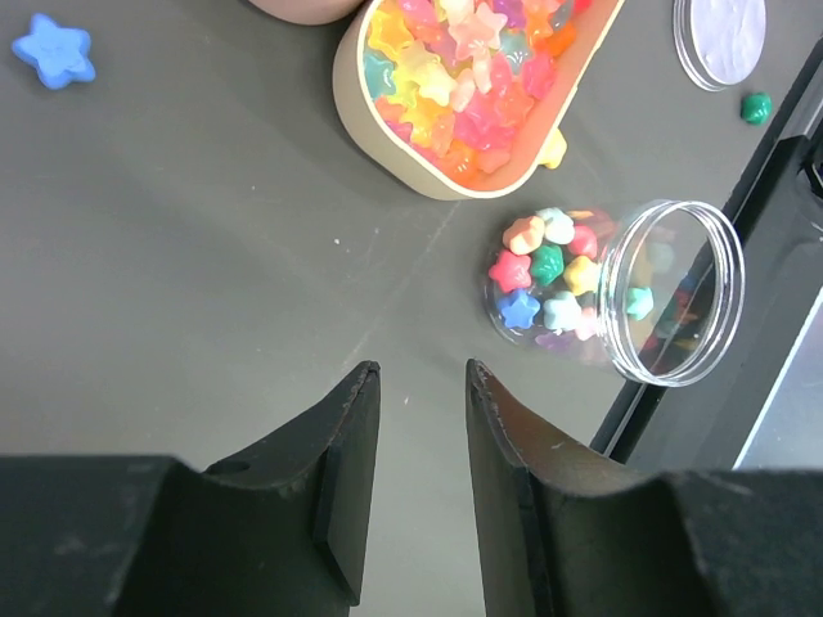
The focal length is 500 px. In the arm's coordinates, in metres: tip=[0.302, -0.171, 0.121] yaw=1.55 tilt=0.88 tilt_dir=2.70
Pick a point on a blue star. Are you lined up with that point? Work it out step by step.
Blue star: pixel (55, 50)
Spot straight below the gripper: (325, 331)
Error right in the image: about -0.100 m
Error up in the image: about 0.108 m
Image right, in the arm's axes = (cos(yaw), sin(yaw)) = (cos(1.55), sin(1.55)) = (0.021, 1.000)
Image up, in the arm's axes = (-sin(yaw), cos(yaw)) = (-1.000, 0.021)
Move = error right * image right + error up * image up = -0.100 * (0.021, 1.000) + 0.108 * (-1.000, 0.021) = (-0.110, -0.098) m
Goal = tip + move = (0.302, -0.171) + (-0.110, -0.098) = (0.192, -0.269) m
Distance to move = sqrt((-0.110)^2 + (-0.098)^2) = 0.147 m
Lined up (within 0.02 m)? 0.147 >= 0.02, so no
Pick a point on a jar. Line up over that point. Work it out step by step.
Jar: pixel (673, 302)
Spot straight below the gripper: (325, 331)
Error right in the image: about 0.263 m
Error up in the image: about 0.003 m
Image right, in the arm's axes = (cos(yaw), sin(yaw)) = (cos(1.55), sin(1.55)) = (0.021, 1.000)
Image up, in the arm's axes = (-sin(yaw), cos(yaw)) = (-1.000, 0.021)
Move = error right * image right + error up * image up = 0.263 * (0.021, 1.000) + 0.003 * (-1.000, 0.021) = (0.003, 0.263) m
Goal = tip + move = (0.302, -0.171) + (0.003, 0.263) = (0.305, 0.092) m
Distance to move = sqrt(0.003^2 + 0.263^2) = 0.263 m
Lined up before the move (within 0.02 m)? 0.263 >= 0.02, so no
